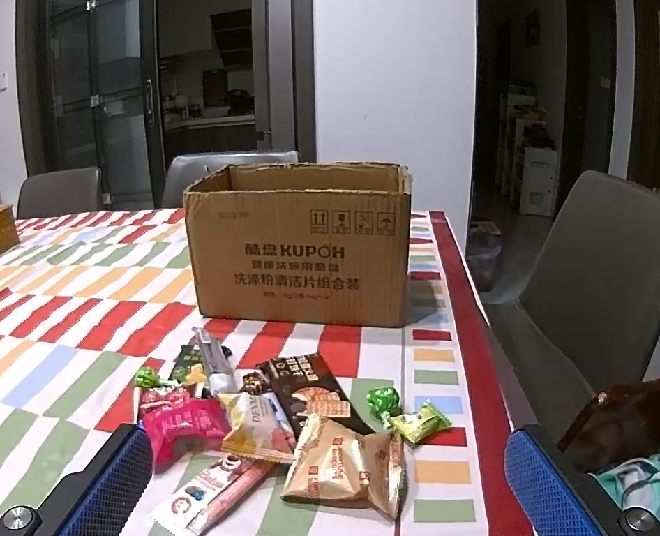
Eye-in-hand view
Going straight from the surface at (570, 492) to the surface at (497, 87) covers 4638 mm.
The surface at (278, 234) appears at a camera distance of 425 mm.
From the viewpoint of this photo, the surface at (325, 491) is 244 mm away.
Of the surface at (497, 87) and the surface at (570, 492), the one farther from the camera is the surface at (497, 87).
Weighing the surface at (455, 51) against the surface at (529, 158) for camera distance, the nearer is the surface at (455, 51).
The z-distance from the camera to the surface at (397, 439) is 277 mm.
